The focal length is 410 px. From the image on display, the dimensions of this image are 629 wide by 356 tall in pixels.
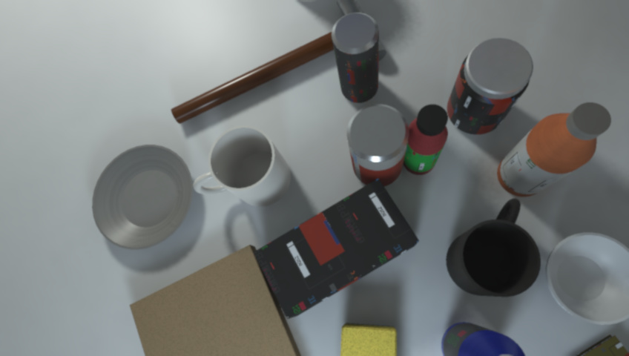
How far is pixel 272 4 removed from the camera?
644mm

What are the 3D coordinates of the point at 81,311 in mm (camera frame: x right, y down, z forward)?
(-316, 182, 558)

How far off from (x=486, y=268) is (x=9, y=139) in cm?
72.9

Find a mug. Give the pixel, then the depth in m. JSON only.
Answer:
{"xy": [495, 256], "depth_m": 0.496}

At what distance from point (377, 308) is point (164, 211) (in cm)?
31.8

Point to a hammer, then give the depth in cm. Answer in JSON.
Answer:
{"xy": [265, 72], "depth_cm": 58.6}

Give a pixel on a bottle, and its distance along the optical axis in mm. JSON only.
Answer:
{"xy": [426, 139], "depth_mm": 432}

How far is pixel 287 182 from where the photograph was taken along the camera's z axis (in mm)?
549

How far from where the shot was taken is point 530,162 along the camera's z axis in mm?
423

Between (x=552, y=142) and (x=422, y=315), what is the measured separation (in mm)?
246

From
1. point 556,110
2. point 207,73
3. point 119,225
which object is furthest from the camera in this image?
point 207,73

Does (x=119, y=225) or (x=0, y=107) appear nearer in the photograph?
(x=119, y=225)

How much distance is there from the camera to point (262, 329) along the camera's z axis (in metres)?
0.49

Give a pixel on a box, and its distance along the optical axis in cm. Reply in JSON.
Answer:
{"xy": [335, 248], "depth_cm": 46.8}

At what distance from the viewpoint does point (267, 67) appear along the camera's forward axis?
586 mm

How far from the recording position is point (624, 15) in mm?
556

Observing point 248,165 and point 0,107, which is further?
point 0,107

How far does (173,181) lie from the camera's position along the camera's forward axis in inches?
22.97

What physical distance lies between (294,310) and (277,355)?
71 mm

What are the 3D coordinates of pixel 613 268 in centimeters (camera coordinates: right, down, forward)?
(34.1, 10.3, 46.8)

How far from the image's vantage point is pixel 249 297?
1.657ft
